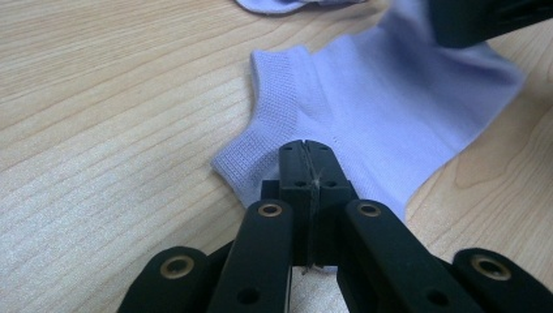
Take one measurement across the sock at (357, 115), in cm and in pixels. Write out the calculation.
Actual size ~ 8.3 cm
Edge pixels: (286, 51), (426, 178)
Size in pixels = sqrt((426 - 286)**2 + (178 - 51)**2) = 189 px
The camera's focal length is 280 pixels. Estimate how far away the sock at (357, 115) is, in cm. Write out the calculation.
Distance = focal length * actual size / size in pixels = 280 * 8.3 / 189 = 12.3 cm
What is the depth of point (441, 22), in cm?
10.1
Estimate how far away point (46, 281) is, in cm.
8.2
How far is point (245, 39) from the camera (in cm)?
14.2
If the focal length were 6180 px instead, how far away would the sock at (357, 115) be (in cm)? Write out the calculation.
Distance = focal length * actual size / size in pixels = 6180 * 8.3 / 189 = 271.4 cm
